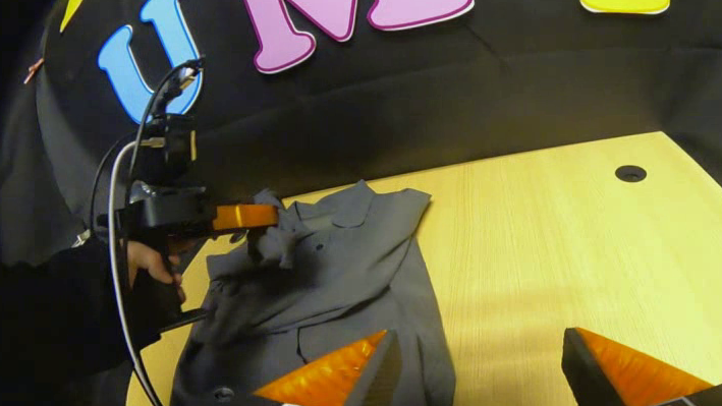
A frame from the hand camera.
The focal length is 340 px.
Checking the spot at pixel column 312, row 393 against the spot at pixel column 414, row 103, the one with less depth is the spot at pixel column 312, row 393.
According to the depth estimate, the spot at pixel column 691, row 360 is 146 mm from the camera.
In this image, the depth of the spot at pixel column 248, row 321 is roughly 452 mm.
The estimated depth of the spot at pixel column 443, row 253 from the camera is 442 mm.
